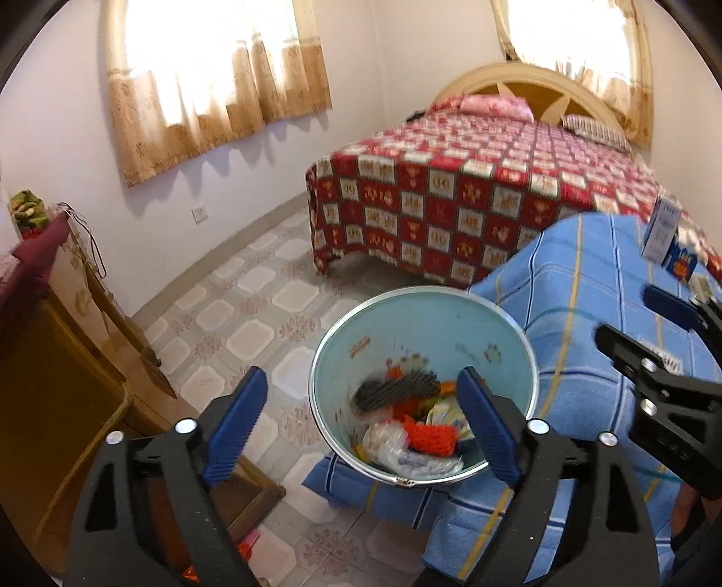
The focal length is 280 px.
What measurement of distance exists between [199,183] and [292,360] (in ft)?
3.613

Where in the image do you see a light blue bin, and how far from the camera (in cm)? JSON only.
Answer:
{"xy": [451, 325], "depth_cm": 33.4}

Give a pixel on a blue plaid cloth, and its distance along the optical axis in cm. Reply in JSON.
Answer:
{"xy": [586, 316], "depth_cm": 23.4}

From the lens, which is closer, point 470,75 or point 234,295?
point 234,295

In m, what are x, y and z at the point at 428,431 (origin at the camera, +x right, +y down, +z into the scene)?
(0.076, 0.153, 0.283)

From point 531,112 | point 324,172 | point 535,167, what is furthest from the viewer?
point 531,112

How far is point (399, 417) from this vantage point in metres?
0.328

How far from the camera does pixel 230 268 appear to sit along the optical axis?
149.7 centimetres

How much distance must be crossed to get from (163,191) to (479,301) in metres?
1.496

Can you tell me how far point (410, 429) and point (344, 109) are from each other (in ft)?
7.953

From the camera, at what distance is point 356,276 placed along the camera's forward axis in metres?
1.301

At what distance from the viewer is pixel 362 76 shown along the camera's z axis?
6.417ft

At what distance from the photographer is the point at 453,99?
1819 millimetres

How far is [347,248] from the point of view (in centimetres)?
112.6

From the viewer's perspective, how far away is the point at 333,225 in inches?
42.34

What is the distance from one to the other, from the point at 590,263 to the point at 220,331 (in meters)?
1.288

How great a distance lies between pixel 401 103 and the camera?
7.520 ft

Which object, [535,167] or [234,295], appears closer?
[535,167]

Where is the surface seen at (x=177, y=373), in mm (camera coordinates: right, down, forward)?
(-788, 328, 971)
